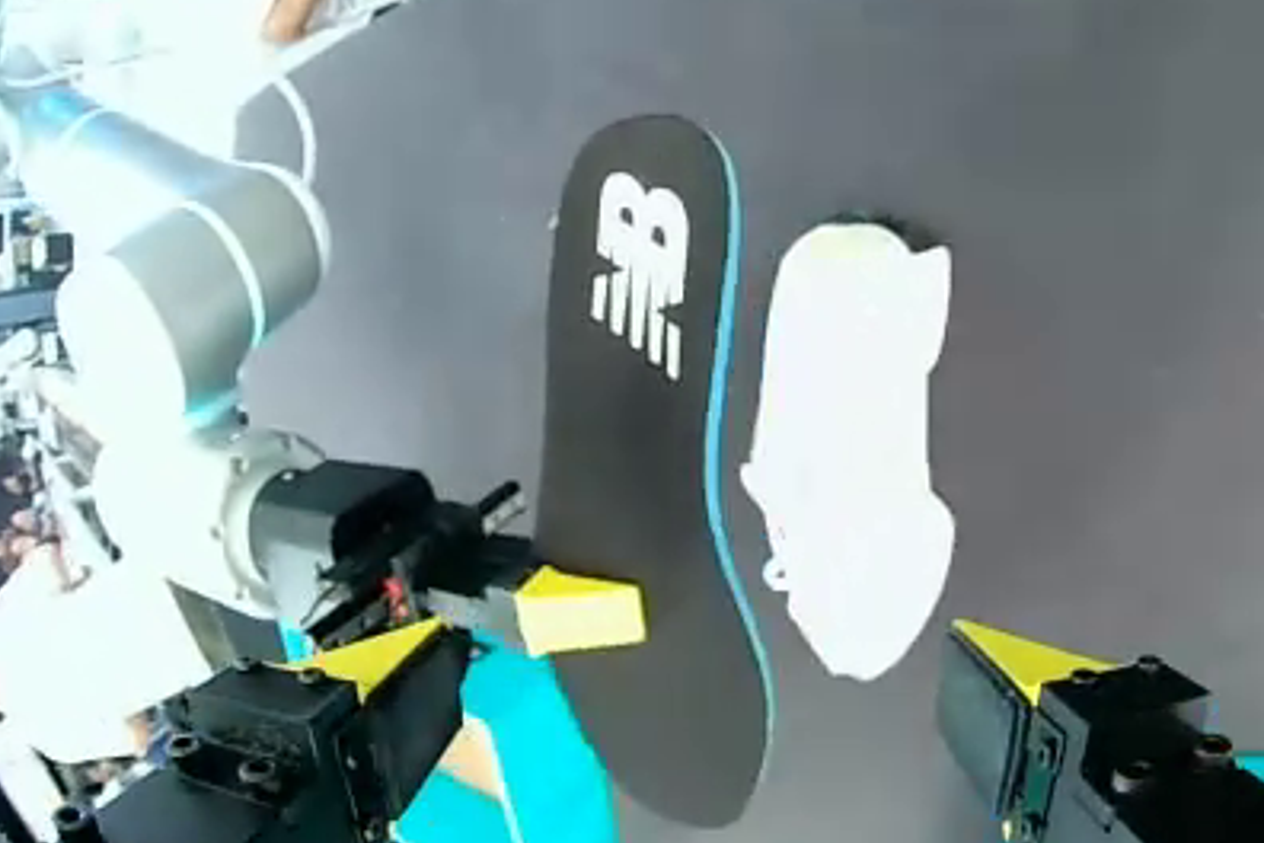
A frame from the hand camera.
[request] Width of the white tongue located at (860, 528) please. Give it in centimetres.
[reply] 9.3 cm.
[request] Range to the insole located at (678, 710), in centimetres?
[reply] 21.9 cm.
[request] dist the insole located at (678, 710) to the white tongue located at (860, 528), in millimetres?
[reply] 167 mm.
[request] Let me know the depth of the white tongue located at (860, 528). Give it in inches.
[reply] 13.9 in.
